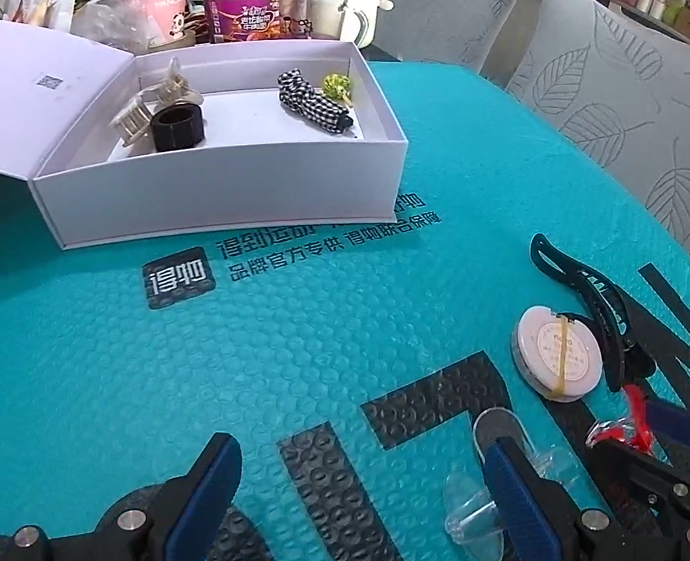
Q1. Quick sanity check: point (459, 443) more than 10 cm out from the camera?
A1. yes

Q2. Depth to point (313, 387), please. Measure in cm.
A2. Around 16.8 cm.

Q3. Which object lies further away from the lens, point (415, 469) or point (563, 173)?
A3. Point (563, 173) is the farther one.

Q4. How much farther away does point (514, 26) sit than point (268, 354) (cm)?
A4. Depth difference is 38.7 cm.

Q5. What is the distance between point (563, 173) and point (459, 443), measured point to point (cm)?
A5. I'd say 28.2 cm.

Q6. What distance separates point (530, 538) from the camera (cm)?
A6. 6.9 cm or so.

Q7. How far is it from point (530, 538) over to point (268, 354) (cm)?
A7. My estimate is 13.6 cm.

